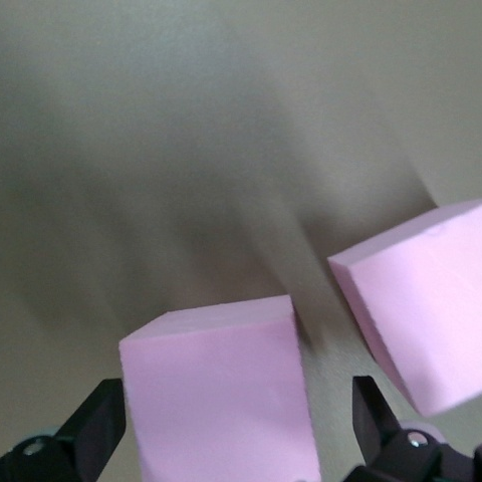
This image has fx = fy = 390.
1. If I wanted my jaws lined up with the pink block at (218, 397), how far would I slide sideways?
Approximately 0.006 metres left.
